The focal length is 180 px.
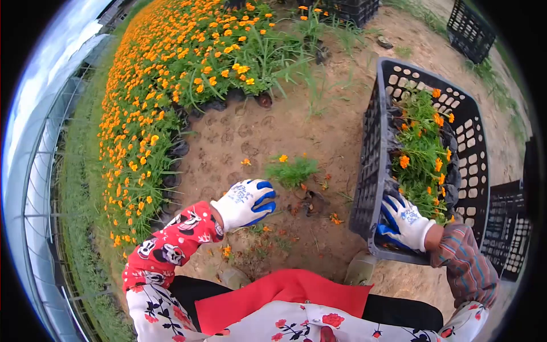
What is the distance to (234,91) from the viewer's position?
2.240ft

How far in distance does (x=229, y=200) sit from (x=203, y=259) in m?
0.514

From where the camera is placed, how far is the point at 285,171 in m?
0.487

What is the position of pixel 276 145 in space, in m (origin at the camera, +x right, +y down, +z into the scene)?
(0.021, -0.128, 0.615)

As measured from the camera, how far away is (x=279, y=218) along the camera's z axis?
0.580 m

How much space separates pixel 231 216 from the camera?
0.981 feet

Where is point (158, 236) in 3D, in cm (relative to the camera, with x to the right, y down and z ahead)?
(-20.1, 9.9, 25.5)

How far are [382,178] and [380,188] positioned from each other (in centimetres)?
1.9

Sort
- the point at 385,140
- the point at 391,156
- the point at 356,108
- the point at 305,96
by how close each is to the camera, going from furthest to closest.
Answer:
1. the point at 305,96
2. the point at 356,108
3. the point at 391,156
4. the point at 385,140

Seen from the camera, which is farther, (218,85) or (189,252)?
(218,85)

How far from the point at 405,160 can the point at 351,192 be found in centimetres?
21.5

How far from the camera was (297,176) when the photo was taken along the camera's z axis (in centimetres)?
48.0

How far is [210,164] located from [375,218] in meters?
0.635

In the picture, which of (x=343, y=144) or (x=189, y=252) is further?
(x=343, y=144)

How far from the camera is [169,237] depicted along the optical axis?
10.00 inches

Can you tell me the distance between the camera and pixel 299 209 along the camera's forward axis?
56.2 centimetres

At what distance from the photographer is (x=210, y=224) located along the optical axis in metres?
0.275

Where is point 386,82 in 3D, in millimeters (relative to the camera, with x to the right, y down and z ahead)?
(317, -270, 342)

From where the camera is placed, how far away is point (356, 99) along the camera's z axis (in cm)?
53.4

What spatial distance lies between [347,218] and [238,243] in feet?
1.303

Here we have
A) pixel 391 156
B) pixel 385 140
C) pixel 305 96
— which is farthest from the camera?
pixel 305 96

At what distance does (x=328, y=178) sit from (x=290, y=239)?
0.784 ft

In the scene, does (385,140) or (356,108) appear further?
(356,108)
